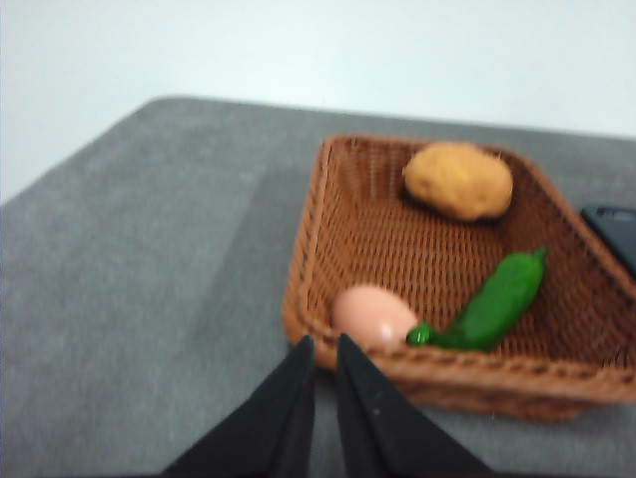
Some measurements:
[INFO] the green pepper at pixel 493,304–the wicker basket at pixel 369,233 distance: 139 mm
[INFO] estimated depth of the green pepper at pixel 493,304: 272 mm
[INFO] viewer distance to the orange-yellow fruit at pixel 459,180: 375 mm
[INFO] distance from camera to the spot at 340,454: 225 mm
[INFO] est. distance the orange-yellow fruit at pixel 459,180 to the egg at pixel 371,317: 182 mm
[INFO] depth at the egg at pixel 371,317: 243 mm
